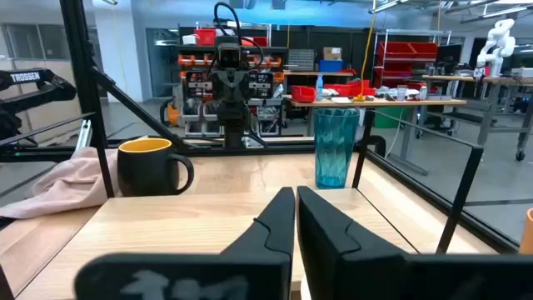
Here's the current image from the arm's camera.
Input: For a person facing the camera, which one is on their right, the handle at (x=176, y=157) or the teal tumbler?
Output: The handle
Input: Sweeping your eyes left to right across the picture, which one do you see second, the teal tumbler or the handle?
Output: The teal tumbler
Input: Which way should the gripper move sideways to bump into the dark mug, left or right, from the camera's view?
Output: Left
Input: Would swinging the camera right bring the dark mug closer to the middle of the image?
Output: No
